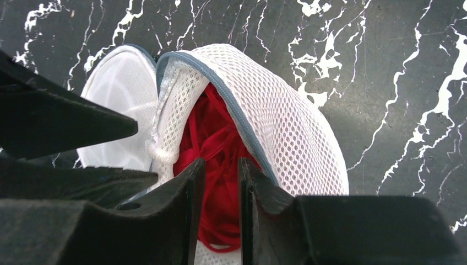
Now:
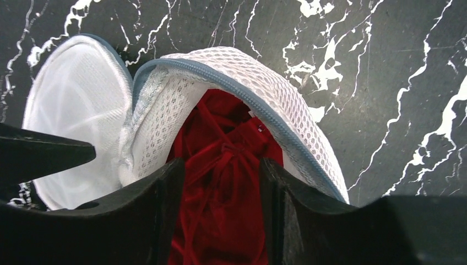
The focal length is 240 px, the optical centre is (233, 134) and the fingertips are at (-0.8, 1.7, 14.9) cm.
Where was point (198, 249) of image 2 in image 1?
[211, 215]
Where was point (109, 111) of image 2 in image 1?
[145, 103]
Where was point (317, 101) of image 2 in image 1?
[320, 87]
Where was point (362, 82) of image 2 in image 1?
[360, 69]
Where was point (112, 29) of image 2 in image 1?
[149, 38]
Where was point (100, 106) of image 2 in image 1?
[138, 99]
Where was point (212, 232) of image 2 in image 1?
[225, 202]
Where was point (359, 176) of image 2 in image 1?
[362, 155]
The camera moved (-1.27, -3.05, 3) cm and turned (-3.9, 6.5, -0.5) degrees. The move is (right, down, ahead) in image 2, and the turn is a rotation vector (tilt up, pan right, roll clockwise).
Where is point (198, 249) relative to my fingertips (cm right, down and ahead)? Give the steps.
In image 1: (211, 215)
Lens distortion: small
With the camera's turn undone = (211, 215) rotated by (3.9, -6.5, 0.5) degrees = (183, 198)
Parallax in y = 198 - 249 = -51 px
Pixels from centre = 198 - 134 = 64 px
Depth = (focal length * move down - pixels from centre * move ahead) / parallax = (240 * (-3.05) - 64 * 3) / (-51) = (-732 - 192) / (-51) = -924 / (-51) = 18.1 cm
Right of the camera = (x - centre x) * depth / focal length = (198 - 233) * 18.1 / 240 = -2.6 cm
Down from the camera = (y - centre y) * depth / focal length = (249 - 134) * 18.1 / 240 = 8.7 cm
Offset = (right, down, depth) - fingertips = (-2.6, 8.7, 18.1) - (-0.8, 1.7, 14.9) = (-1.8, 7.0, 3.2) cm
Between the fingers? no
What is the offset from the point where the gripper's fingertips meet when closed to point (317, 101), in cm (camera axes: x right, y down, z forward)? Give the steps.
In image 1: (320, 87)
Lens distortion: small
With the camera's turn undone = (320, 87) rotated by (3.9, -6.5, 0.5) degrees = (292, 72)
Parallax in y = 72 - 101 = -29 px
Pixels from centre = 72 - 134 = -62 px
Depth = (focal length * move down - pixels from centre * move ahead) / parallax = (240 * (-3.05) - (-62) * 3) / (-29) = (-732 - (-186)) / (-29) = -546 / (-29) = 18.8 cm
Right of the camera = (x - centre x) * depth / focal length = (317 - 233) * 18.8 / 240 = 6.6 cm
Down from the camera = (y - centre y) * depth / focal length = (101 - 134) * 18.8 / 240 = -2.6 cm
Offset = (right, down, depth) - fingertips = (6.6, -2.6, 18.8) - (-0.8, 1.7, 14.9) = (7.4, -4.3, 3.9) cm
Between the fingers? no
